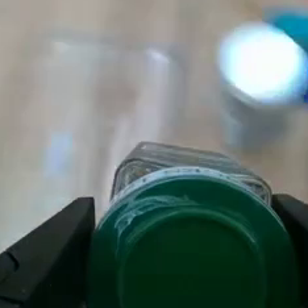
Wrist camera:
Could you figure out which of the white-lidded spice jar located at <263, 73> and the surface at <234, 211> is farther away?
the white-lidded spice jar located at <263, 73>
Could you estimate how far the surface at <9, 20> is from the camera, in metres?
0.388 m
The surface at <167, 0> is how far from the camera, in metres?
0.379 m
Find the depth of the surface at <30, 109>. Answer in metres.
0.364 m
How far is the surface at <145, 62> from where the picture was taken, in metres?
0.366 m
